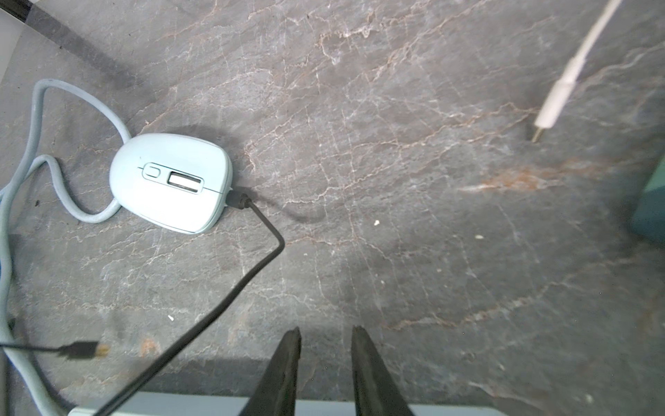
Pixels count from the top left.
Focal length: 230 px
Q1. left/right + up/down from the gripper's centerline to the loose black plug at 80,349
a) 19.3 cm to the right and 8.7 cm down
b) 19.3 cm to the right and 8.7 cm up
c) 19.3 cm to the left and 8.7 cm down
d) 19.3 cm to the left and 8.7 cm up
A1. c) 19.3 cm to the left and 8.7 cm down

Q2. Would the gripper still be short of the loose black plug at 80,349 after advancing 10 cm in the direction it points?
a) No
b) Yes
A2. a) No

